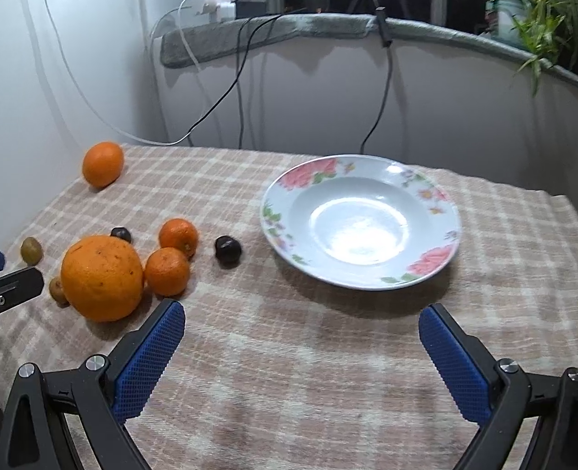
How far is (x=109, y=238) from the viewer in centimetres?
19.4

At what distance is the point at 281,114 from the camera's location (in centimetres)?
50.5

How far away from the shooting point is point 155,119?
57.1cm

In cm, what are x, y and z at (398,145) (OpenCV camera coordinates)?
(20.0, -16.4, 47.5)

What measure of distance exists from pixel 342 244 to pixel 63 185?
46.9 cm

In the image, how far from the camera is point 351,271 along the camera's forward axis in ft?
0.692

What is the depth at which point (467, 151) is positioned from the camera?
431mm

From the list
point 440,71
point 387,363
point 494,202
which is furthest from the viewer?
point 440,71

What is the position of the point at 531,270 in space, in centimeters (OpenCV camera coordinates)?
(23.9, 3.8, 20.2)

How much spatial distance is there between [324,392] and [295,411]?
0.022 meters

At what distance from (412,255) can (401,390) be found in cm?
10.9

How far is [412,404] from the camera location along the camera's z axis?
0.140m

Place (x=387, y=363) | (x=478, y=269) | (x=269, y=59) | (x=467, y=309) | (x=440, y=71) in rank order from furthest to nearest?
(x=269, y=59) > (x=440, y=71) > (x=478, y=269) > (x=467, y=309) > (x=387, y=363)

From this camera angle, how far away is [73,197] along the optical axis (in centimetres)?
34.6

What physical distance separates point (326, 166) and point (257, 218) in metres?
0.092

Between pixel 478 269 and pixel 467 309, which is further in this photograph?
pixel 478 269

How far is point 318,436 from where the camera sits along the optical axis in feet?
0.438

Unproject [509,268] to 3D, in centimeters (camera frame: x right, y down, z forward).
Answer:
(21.0, 3.4, 20.9)

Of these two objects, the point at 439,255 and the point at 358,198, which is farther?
the point at 358,198

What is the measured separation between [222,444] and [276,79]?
0.522 m

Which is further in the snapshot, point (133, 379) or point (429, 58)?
point (429, 58)

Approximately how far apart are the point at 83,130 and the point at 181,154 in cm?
22.0

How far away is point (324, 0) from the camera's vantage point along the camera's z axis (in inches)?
34.98
